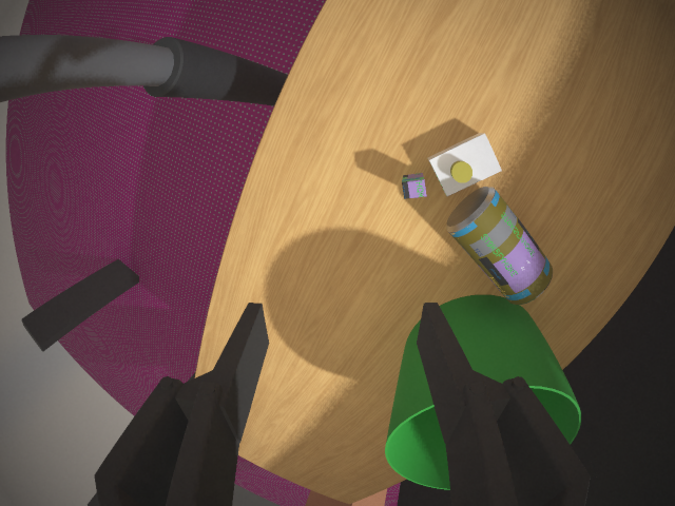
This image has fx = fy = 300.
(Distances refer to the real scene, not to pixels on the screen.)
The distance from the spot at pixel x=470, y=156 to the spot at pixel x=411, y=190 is 2.8 inches.
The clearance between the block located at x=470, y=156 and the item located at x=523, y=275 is 0.3 inches.
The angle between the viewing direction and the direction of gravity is 27°.
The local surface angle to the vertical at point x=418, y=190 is 90°.
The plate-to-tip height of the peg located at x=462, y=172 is 0.5 inches.
